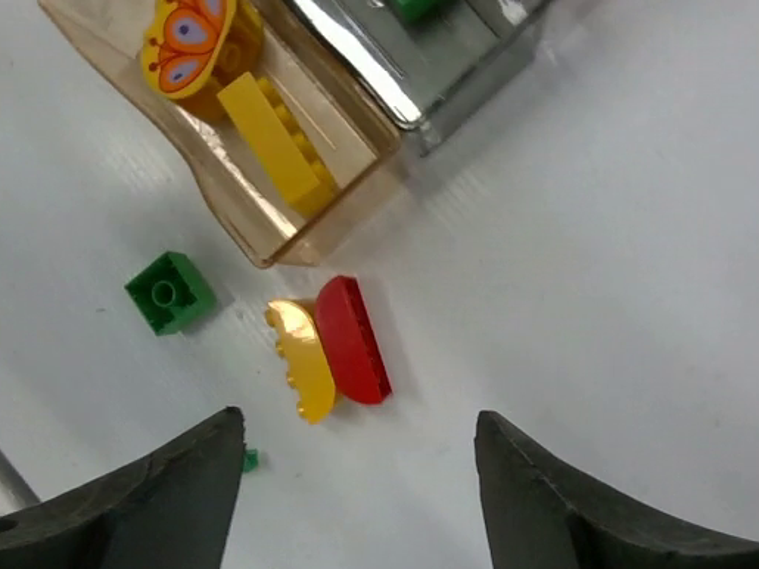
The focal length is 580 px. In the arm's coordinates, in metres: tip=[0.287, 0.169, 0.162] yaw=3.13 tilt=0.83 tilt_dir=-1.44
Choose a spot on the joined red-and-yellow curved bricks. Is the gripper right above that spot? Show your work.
Joined red-and-yellow curved bricks: at (344, 351)
Spot straight below the gripper: (418, 369)
Gap right in the picture ≈ -0.032 m
Gap up in the picture ≈ 0.011 m
Picture right, in the arm's axes = (cos(yaw), sin(yaw)) = (cos(3.13), sin(3.13)) = (-1.000, 0.012)
Picture up, in the arm's axes = (-sin(yaw), cos(yaw)) = (-0.012, -1.000)
Move = gap right × picture right + gap up × picture up = -0.032 × (-1.000, 0.012) + 0.011 × (-0.012, -1.000) = (0.032, -0.011) m
Target = tip + move = (0.287, 0.169) + (0.032, -0.011) = (0.319, 0.158) m
Distance to move = √(0.032² + (-0.011)²) = 0.034 m
Lined up (within 0.02 m)? 0.034 ≥ 0.02, so no
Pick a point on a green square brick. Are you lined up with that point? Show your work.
Green square brick: at (170, 292)
Spot straight below the gripper: (418, 369)
Gap right in the picture ≈ -0.130 m
Gap up in the picture ≈ 0.040 m
Picture right, in the arm's axes = (cos(yaw), sin(yaw)) = (cos(3.13), sin(3.13)) = (-1.000, 0.012)
Picture up, in the arm's axes = (-sin(yaw), cos(yaw)) = (-0.012, -1.000)
Move = gap right × picture right + gap up × picture up = -0.130 × (-1.000, 0.012) + 0.040 × (-0.012, -1.000) = (0.130, -0.042) m
Target = tip + move = (0.287, 0.169) + (0.130, -0.042) = (0.417, 0.127) m
Distance to move = √(0.130² + (-0.042)²) = 0.137 m
Lined up (within 0.02 m)? 0.137 ≥ 0.02, so no
